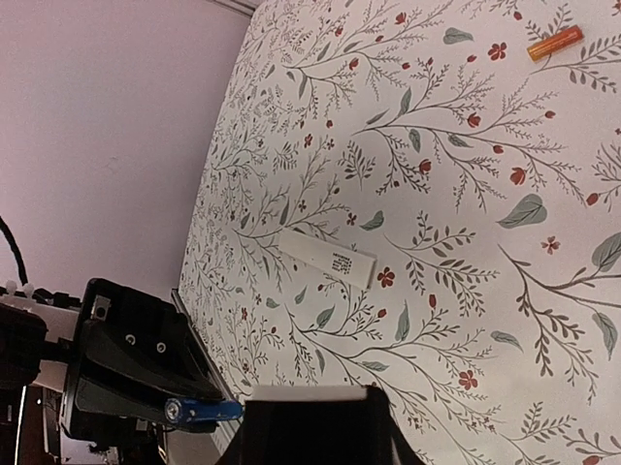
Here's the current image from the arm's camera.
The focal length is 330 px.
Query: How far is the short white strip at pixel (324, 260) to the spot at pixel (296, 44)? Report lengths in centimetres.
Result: The distance is about 33.9 cm.
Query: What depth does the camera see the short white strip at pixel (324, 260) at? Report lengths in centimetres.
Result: 32.4 cm.
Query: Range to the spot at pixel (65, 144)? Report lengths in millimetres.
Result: Depth: 555 mm.
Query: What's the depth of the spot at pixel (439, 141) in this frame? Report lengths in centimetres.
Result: 23.6 cm, roughly.
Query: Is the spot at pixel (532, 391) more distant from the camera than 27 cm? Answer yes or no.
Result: No
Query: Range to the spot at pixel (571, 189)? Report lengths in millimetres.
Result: Maybe 152 mm.
